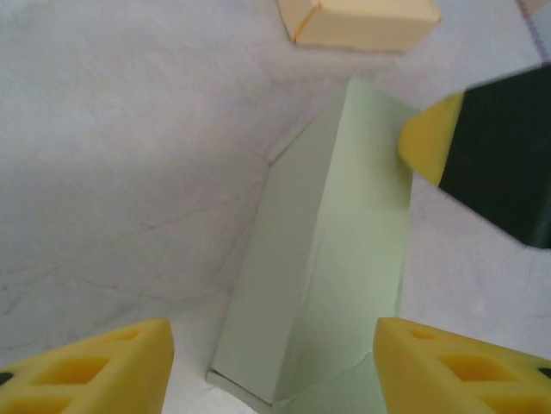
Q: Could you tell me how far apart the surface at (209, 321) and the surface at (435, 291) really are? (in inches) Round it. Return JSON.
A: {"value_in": 7}
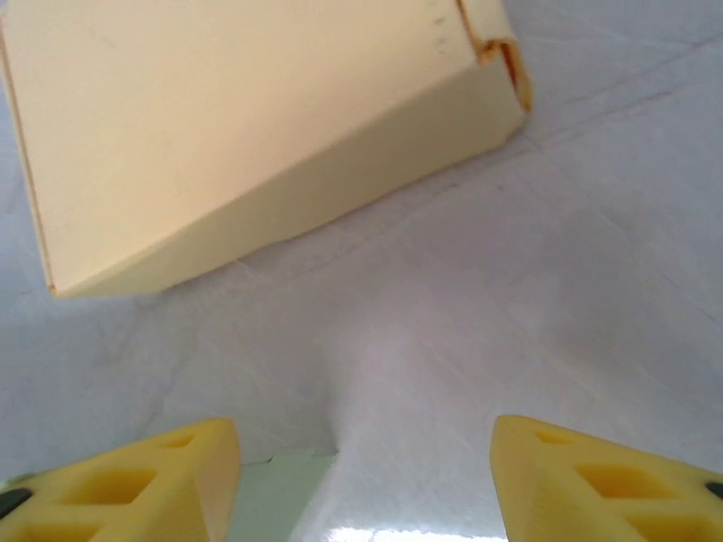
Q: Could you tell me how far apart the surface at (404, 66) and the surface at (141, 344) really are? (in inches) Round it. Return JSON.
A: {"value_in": 6}
